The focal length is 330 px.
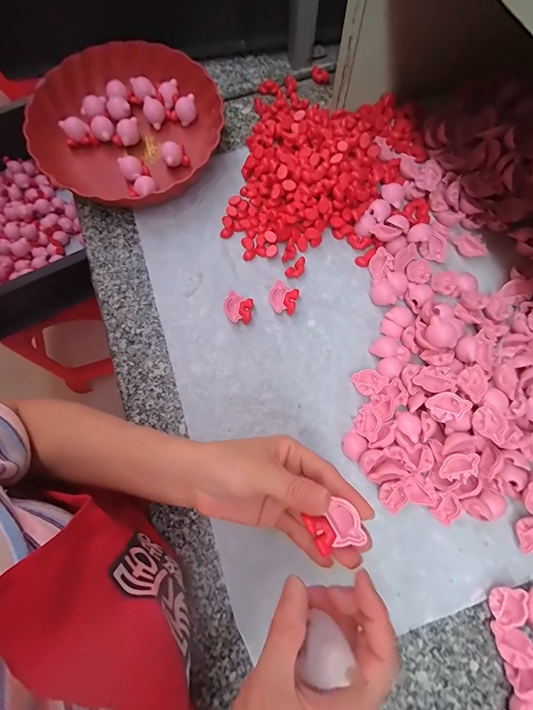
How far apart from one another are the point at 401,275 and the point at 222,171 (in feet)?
0.930

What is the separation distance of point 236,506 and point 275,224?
1.038 ft

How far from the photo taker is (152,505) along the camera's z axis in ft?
1.119

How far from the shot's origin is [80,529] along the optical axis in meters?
0.207

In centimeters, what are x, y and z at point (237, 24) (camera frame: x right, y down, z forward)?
(-4.2, -47.0, 46.6)

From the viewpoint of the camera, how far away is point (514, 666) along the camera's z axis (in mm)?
288

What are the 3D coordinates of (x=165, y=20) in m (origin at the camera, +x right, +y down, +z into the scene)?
(-0.138, -0.459, 0.450)

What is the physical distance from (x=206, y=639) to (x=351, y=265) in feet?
1.411

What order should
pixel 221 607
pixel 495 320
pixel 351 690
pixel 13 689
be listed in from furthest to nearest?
pixel 495 320 > pixel 221 607 > pixel 351 690 > pixel 13 689

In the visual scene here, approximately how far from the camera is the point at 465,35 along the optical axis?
16.14 inches

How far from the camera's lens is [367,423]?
350 millimetres

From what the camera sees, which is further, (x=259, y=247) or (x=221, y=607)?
(x=259, y=247)

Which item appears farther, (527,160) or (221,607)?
(527,160)

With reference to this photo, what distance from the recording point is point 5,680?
0.480 ft

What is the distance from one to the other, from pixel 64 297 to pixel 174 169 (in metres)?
0.350

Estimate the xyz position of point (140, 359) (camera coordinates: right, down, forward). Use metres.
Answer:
(-0.148, 0.005, 0.384)

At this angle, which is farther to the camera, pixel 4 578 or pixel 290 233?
pixel 290 233

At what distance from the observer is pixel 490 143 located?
0.389 metres

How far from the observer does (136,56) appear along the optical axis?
0.447 metres

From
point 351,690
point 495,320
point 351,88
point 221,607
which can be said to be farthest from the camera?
point 351,88

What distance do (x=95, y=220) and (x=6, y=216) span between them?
420 mm

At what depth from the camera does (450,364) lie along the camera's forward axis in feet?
1.137

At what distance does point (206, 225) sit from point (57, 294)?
368mm
